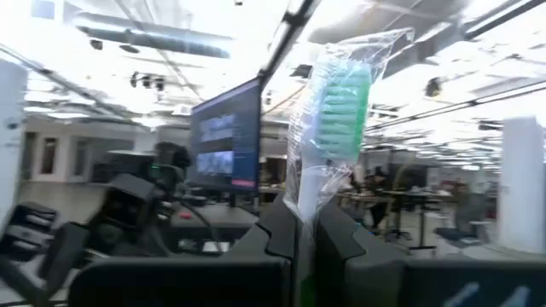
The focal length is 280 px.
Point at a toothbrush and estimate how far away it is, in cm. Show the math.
Pixel: (333, 135)
Opposite edges: (318, 209), (346, 60)
Span in pixels = sqrt((346 - 318)**2 + (209 - 60)**2) = 152 px
Actual span ~ 4.9 cm
Depth = focal length * actual span / span in pixels = 280 * 4.9 / 152 = 9.0 cm
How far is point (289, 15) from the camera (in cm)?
243.9
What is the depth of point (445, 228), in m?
4.09
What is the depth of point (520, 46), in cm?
369.8
